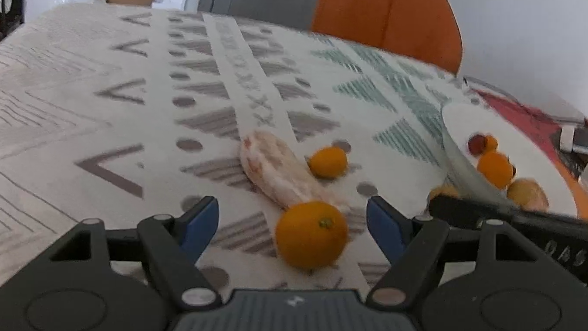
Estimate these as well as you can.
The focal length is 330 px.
Looking at the picture, what's the actual width of the small orange fruit at (310,230) (centimetres)? Reply in plain English.
Answer: Measured across, the small orange fruit at (310,230) comes to 3.8 cm.
Of the small orange fruit at (310,230) and the plate, which is a longer way from the camera? Reply in plain English.
Answer: Of the pair the small orange fruit at (310,230) and the plate, the one farther out is the plate.
